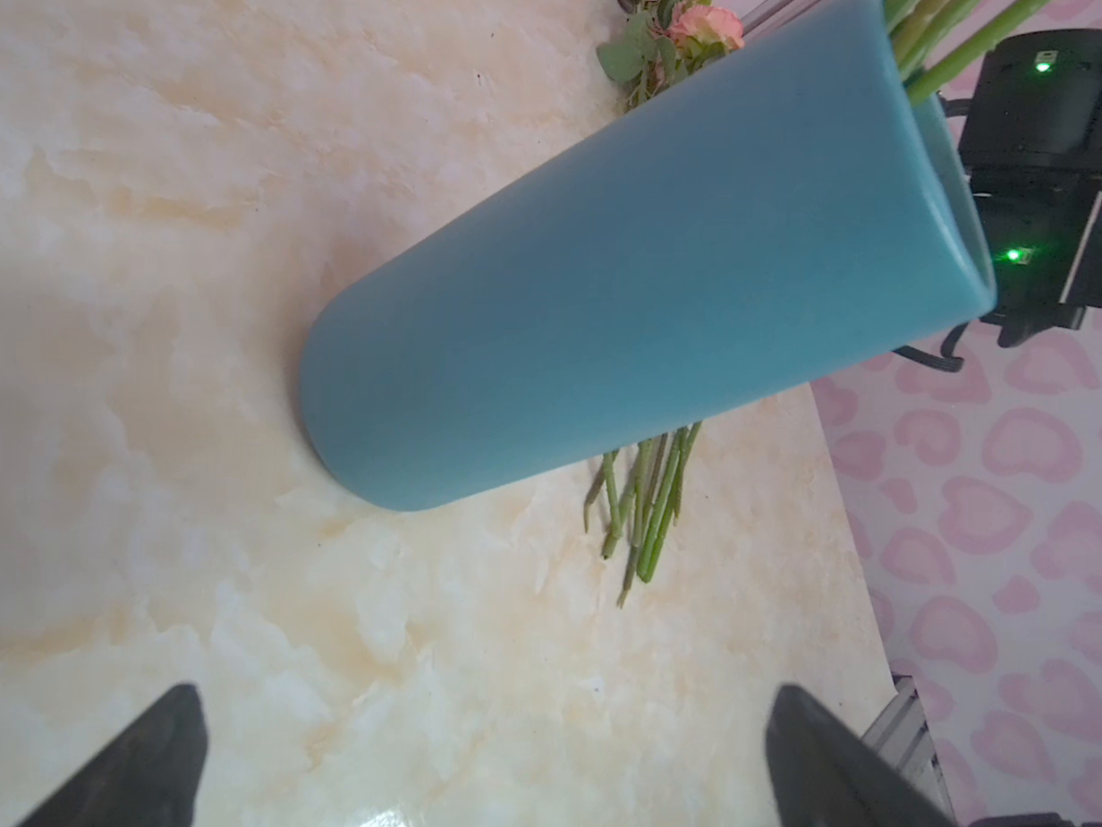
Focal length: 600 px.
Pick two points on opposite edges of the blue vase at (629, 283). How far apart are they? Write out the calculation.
Real size ≈ 7.7 cm
Edge pixels: (566, 151), (694, 419)
Apparent size = √((694 − 566)² + (419 − 151)²) = 297 px
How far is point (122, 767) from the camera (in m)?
0.076
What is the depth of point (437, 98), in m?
0.366
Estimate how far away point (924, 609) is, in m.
0.644
